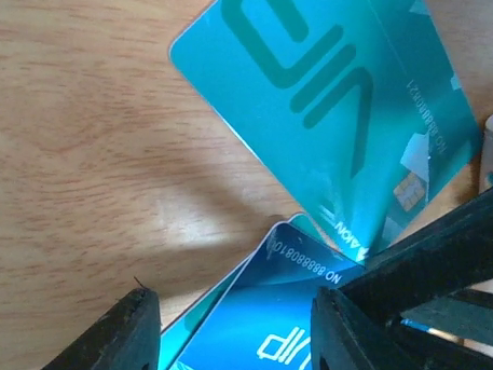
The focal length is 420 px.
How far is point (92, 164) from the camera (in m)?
0.080
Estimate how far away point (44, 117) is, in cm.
7.4
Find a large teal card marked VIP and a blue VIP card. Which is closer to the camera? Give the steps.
Large teal card marked VIP: pixel (317, 57), depth ≈ 9.2 cm
Blue VIP card: pixel (243, 365), depth ≈ 11.6 cm
Depths: 9.2 < 11.6
Closer to the camera: large teal card marked VIP
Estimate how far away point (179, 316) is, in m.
0.101
